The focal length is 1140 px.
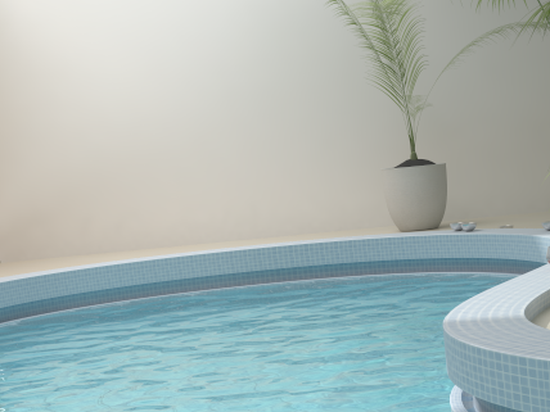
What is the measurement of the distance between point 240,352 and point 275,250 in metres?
3.56

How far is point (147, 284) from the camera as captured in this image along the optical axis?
10.2 m

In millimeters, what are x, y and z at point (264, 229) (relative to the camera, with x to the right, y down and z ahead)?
(-114, 257, 12599)

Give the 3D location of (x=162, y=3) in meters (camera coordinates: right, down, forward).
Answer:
(-1.18, -2.16, 12.60)

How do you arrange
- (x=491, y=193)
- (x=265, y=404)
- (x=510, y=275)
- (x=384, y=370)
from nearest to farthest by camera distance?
(x=265, y=404)
(x=384, y=370)
(x=510, y=275)
(x=491, y=193)

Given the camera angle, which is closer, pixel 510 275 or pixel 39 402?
pixel 39 402

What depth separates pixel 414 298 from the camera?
821 cm

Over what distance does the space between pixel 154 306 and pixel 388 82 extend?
424 centimetres

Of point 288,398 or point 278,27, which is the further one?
point 278,27

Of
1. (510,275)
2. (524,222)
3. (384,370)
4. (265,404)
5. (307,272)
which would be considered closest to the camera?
(265,404)

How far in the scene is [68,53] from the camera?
12741 millimetres

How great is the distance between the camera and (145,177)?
12717mm

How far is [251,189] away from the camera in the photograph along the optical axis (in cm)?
1260

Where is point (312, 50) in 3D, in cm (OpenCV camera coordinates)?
(42, -167, 1244)

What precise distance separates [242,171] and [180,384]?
6.86m

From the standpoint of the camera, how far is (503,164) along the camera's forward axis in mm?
12276

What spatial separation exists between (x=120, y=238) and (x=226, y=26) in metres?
2.58

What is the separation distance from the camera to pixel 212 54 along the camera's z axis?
12567 millimetres

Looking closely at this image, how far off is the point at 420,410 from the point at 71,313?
5387 mm

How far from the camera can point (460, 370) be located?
4344mm

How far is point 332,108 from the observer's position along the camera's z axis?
12.5 m

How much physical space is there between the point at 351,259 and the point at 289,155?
274 centimetres
